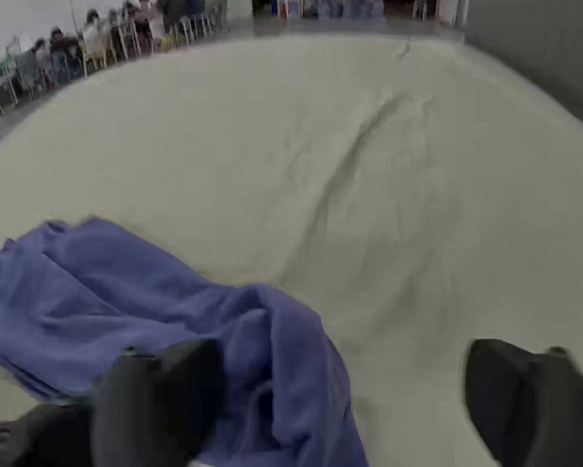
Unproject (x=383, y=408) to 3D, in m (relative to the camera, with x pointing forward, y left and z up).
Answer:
(0.148, -0.052, -0.110)

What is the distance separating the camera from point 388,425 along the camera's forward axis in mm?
140

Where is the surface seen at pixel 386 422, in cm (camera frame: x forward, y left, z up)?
(14.1, -5.2, -11.7)

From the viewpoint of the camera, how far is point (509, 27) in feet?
1.74

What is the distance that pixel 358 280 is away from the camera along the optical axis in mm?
211

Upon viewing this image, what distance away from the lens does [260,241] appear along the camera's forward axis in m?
0.25

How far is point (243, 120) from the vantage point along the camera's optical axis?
15.96 inches

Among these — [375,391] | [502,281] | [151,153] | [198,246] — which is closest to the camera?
[375,391]

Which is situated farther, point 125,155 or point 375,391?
point 125,155

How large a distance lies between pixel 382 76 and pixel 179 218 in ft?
1.61

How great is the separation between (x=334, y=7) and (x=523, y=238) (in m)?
6.24

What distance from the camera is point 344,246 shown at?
0.23 m

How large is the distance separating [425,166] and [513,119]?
28.5cm

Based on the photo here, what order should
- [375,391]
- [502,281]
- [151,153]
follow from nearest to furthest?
[375,391] → [502,281] → [151,153]

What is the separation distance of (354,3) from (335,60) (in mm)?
5649

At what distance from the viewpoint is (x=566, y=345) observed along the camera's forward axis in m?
0.14

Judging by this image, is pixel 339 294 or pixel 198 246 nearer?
pixel 339 294

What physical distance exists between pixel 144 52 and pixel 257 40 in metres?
4.59

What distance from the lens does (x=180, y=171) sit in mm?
331

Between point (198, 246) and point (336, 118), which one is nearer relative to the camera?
point (198, 246)

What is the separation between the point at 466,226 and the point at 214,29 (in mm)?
5755

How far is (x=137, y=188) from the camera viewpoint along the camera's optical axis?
319mm

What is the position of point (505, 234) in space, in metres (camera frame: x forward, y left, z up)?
(0.220, -0.205, -0.004)
